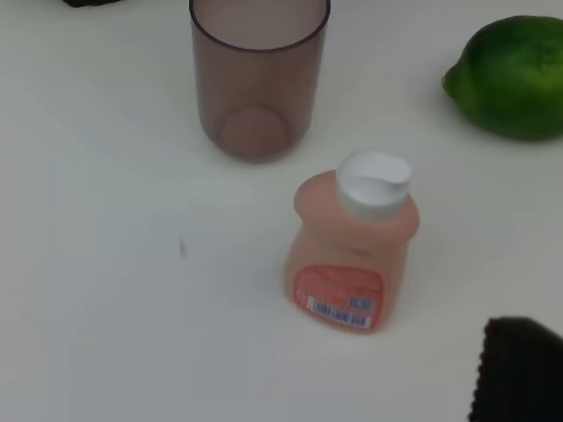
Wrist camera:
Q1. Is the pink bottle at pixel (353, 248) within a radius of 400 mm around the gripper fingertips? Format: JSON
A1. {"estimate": true}

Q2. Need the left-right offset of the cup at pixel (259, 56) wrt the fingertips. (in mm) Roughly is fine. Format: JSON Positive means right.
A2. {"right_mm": 28}

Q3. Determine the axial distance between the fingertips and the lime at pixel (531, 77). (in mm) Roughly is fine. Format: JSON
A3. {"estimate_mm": 300}

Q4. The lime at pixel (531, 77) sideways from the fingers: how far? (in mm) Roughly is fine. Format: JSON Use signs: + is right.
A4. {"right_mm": 174}

